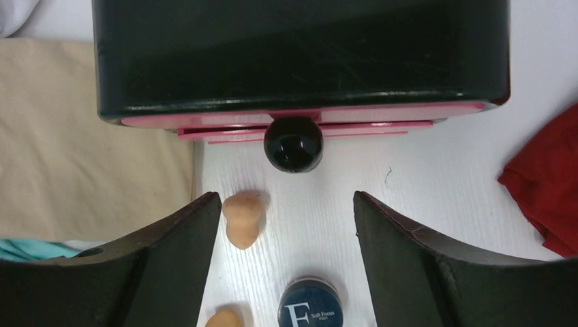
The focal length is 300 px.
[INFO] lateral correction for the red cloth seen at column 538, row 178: right
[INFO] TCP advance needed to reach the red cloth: 73 mm
